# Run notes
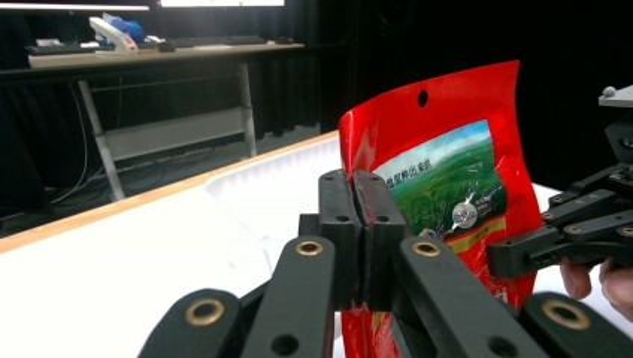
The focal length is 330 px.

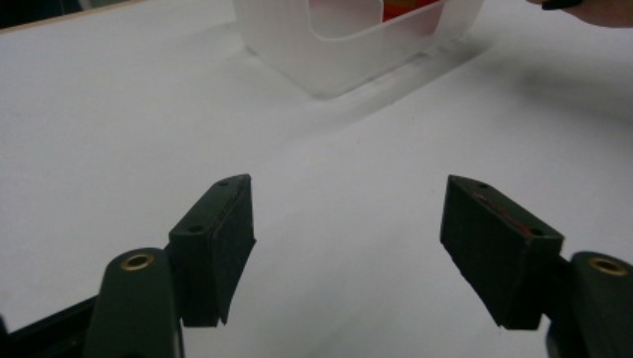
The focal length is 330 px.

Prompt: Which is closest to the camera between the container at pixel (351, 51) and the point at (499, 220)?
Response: point at (499, 220)

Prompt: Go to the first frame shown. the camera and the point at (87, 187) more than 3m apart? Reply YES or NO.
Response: NO

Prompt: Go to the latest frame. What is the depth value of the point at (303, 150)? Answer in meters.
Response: 0.22

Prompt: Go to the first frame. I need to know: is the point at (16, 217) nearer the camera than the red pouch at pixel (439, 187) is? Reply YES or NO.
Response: NO

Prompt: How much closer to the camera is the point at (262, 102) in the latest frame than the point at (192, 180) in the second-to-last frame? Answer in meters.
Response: 0.26

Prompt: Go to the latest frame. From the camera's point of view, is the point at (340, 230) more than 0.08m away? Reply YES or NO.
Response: YES

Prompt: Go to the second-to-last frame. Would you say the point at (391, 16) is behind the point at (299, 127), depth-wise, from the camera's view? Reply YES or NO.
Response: NO

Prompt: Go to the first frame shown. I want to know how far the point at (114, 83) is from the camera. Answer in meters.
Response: 1.59

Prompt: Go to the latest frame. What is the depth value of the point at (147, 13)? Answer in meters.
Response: 0.36

